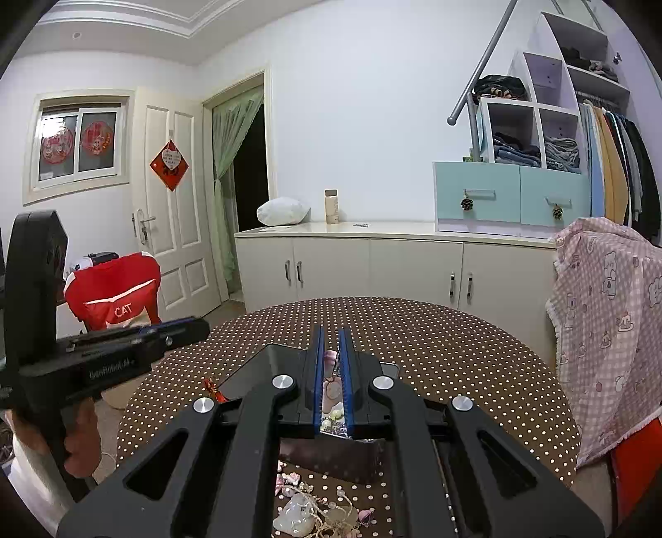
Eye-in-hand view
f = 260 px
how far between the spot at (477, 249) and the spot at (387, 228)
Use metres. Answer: 0.428 meters
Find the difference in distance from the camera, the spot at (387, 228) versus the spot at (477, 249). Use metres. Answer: 0.300 meters
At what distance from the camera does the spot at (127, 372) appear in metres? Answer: 0.087 meters
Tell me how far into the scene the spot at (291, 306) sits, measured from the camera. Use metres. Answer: 0.518 meters
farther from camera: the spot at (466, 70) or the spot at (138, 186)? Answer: The spot at (138, 186)
